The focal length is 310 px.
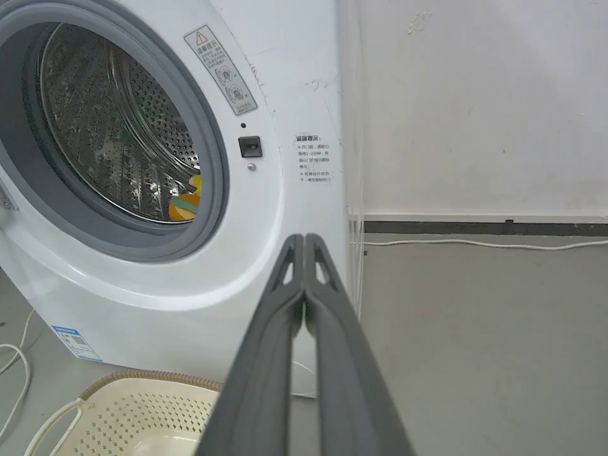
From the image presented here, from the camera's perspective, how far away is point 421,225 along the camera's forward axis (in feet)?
2.954

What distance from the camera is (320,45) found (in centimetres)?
23.5

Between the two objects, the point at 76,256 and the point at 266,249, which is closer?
the point at 266,249

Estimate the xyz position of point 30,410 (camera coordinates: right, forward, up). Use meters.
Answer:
(-0.567, 0.603, -0.380)

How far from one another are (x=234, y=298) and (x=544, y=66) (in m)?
0.771

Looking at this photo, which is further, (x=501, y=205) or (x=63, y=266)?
(x=501, y=205)

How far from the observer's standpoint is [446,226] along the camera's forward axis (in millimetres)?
884

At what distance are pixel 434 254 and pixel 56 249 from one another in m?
0.838

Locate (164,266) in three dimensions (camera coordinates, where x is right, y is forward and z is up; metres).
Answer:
(-0.207, 0.450, -0.057)

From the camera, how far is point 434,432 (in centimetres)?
50.5

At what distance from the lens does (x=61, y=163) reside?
0.468 metres

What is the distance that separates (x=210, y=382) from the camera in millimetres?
448

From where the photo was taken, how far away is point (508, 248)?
0.824 meters

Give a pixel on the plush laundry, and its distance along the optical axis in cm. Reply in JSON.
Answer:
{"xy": [186, 206], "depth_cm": 56.4}

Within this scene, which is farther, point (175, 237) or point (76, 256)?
point (76, 256)

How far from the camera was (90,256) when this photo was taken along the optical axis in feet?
1.555

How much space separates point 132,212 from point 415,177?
674mm

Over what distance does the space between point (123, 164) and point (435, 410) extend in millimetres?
698
